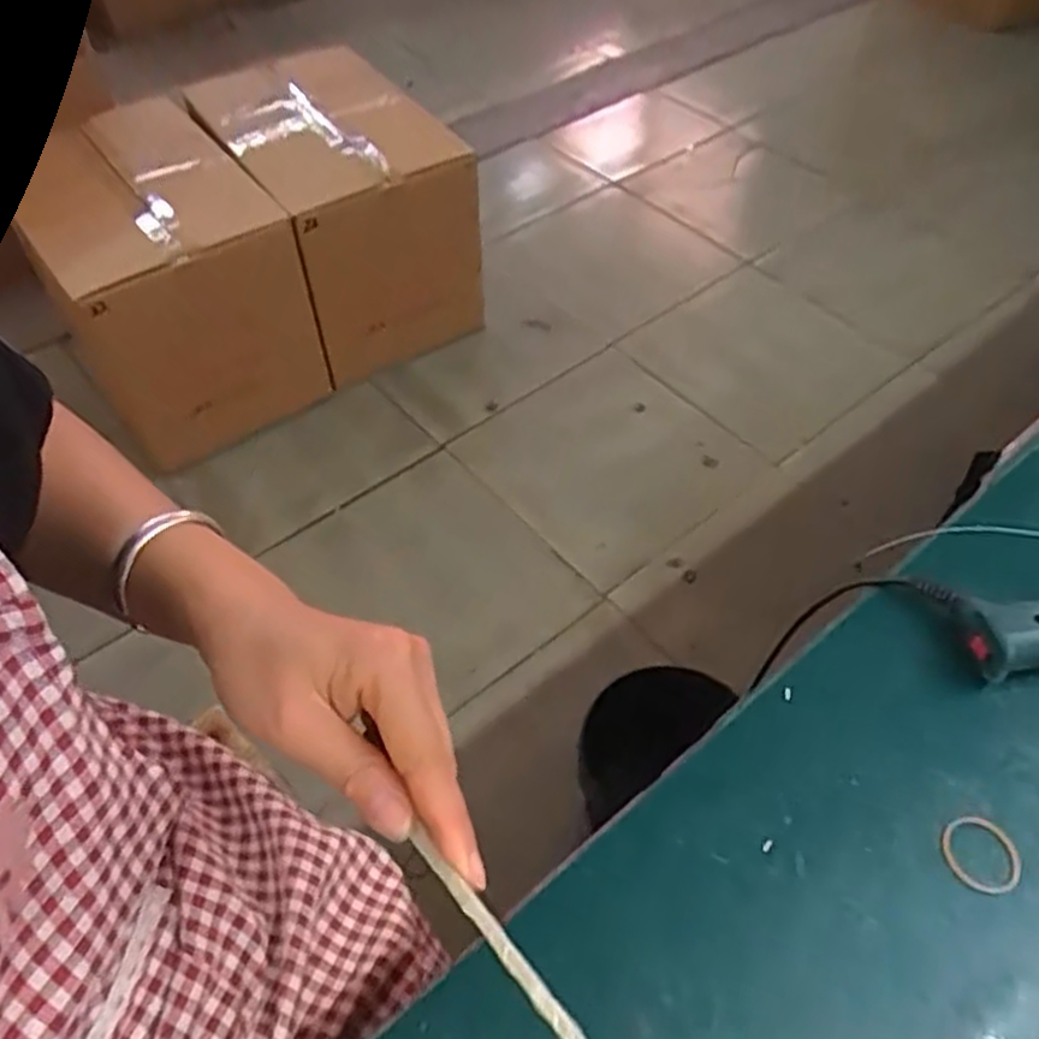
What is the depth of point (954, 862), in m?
0.335
